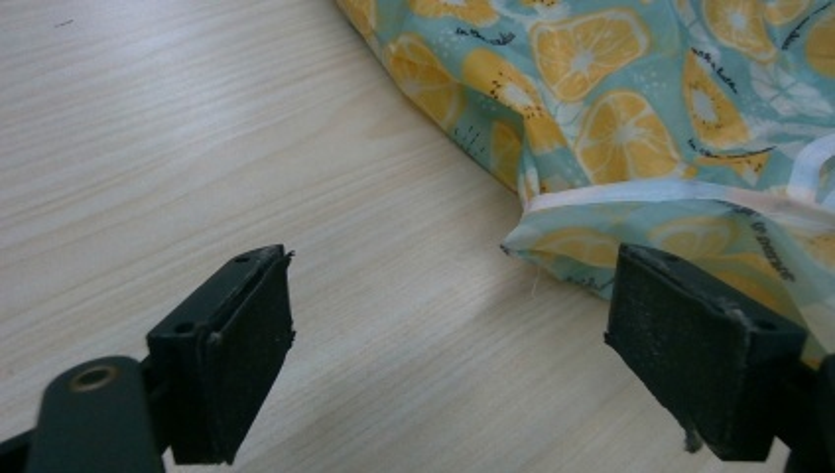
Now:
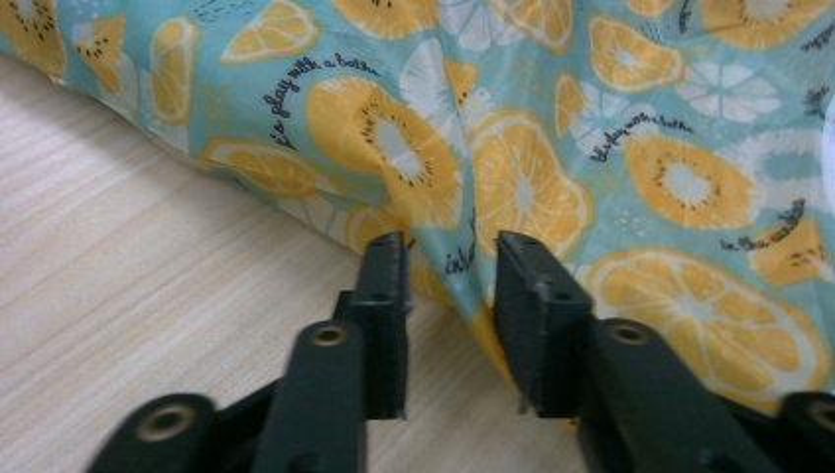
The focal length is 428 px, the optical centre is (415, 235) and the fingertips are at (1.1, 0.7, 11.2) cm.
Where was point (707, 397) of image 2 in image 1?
[762, 310]
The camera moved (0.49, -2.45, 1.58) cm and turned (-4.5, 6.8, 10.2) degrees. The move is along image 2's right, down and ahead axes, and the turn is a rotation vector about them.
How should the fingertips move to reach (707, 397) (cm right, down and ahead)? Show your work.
Same point in image 1: (762, 310)
Lens distortion: small
Without the rotation = (762, 310) rotated by (4.5, -6.8, -10.2) degrees = (688, 218)
Shift in y = 218 - 397 = -179 px
Pixels from centre = 218 - 235 = -17 px
Depth = (focal length × move down - pixels from centre × move ahead) / shift = (428 × (-2.45) - (-17) × 1.58) / (-179) = (-1048.6 - (-26.86)) / (-179) = -1021.74 / (-179) = 5.7 cm
Right of the camera = (x - centre x) × depth / focal length = (707 - 415) × 5.7 / 428 = 3.9 cm
Down from the camera = (y - centre y) × depth / focal length = (397 - 235) × 5.7 / 428 = 2.2 cm
Offset = (right, down, depth) - fingertips = (3.9, 2.2, 5.7) - (1.1, 0.7, 11.2) = (2.8, 1.5, -5.5) cm
If I closed now, would that point be between the fingertips? no
